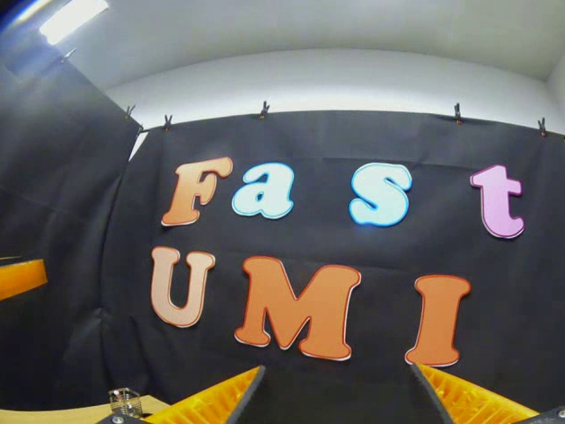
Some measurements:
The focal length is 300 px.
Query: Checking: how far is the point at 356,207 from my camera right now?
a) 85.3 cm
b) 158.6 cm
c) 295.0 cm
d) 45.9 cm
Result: a) 85.3 cm
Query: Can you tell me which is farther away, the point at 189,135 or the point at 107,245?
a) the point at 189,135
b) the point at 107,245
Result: a) the point at 189,135
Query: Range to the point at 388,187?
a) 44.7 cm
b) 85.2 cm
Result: b) 85.2 cm
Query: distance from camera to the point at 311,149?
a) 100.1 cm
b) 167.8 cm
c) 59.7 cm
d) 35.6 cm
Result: a) 100.1 cm
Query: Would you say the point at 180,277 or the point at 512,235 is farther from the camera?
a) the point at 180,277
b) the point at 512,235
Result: a) the point at 180,277
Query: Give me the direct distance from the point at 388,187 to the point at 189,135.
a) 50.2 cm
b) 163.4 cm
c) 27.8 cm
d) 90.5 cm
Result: d) 90.5 cm
